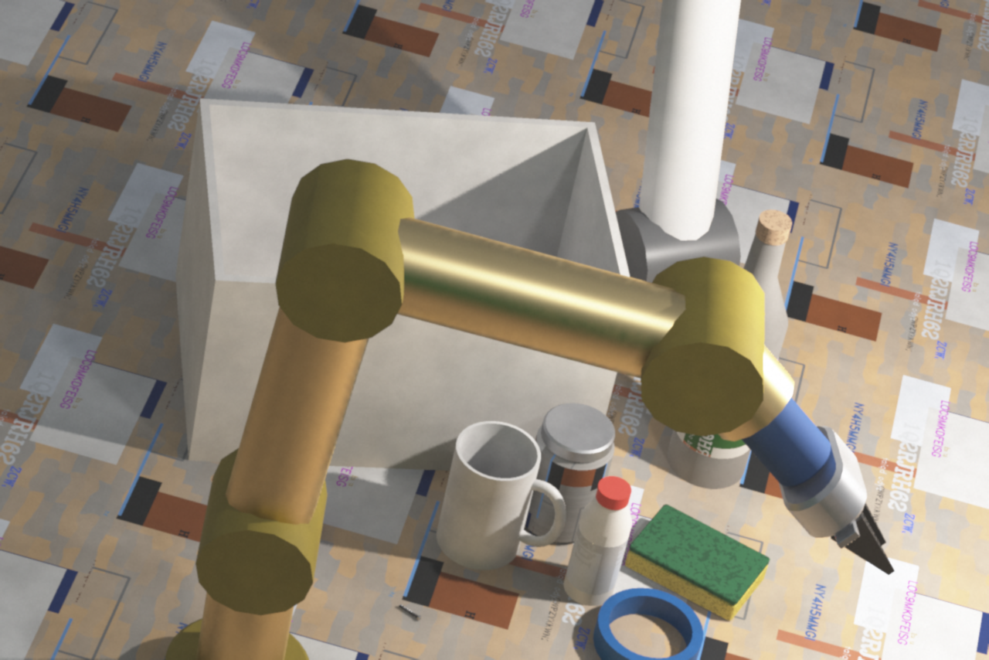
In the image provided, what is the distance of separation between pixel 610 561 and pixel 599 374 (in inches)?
7.23

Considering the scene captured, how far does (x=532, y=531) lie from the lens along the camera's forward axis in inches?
119.36

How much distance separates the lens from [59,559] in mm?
2914

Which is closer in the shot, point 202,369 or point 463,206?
point 202,369

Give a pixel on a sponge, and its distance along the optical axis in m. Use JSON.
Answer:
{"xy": [697, 562], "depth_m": 3.009}

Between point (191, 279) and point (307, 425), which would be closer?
point (307, 425)

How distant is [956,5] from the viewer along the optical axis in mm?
3819

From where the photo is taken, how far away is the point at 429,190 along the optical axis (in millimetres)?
3182

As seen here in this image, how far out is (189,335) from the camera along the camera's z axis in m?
3.078

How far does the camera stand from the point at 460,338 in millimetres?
2974

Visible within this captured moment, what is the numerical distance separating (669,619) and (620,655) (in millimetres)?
87

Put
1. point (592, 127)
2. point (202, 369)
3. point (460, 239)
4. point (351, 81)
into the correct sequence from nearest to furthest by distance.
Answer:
point (460, 239), point (202, 369), point (592, 127), point (351, 81)

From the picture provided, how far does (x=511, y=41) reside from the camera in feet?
11.867

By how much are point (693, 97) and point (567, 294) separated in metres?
0.637

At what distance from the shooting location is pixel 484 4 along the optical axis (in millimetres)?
3661

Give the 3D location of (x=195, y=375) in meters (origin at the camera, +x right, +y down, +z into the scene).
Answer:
(-0.274, 0.042, 3.017)

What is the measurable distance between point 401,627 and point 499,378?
0.832 ft

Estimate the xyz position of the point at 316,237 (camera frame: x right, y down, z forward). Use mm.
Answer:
(-132, -69, 2448)
